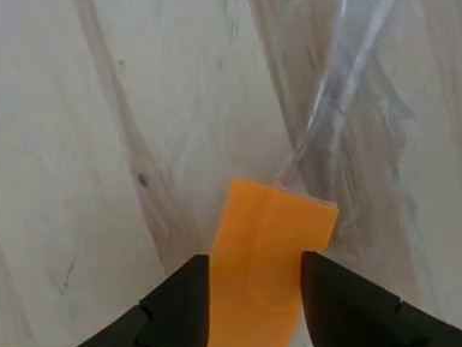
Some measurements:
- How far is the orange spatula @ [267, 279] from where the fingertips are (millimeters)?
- 7 millimeters
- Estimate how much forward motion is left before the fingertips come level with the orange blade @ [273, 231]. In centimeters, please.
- 0.5 centimeters
